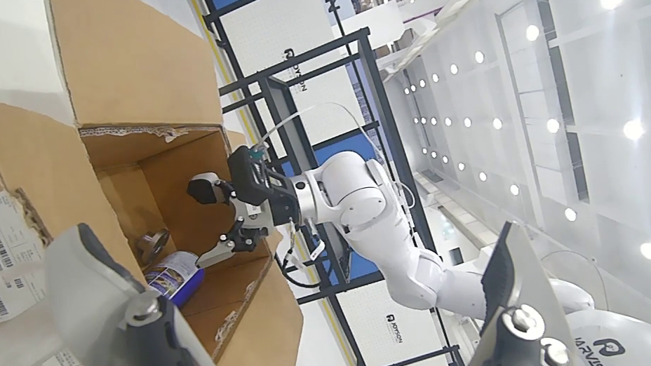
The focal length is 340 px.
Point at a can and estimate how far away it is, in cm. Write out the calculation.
Position in the image: (175, 275)
Edges: (160, 261), (197, 288)
Span in the image = √((197 − 160)² + (288 − 261)²) = 46 px
Real span ≈ 6.2 cm
Distance from the camera = focal length × real span ÷ span in the image = 340 × 6.2 ÷ 46 = 45.8 cm
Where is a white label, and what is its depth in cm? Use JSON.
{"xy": [0, 252], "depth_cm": 25.7}
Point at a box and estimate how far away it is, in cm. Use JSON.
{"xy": [137, 78], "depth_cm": 30.3}
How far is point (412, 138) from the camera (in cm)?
673.3
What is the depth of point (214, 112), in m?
0.481
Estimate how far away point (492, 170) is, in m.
6.303
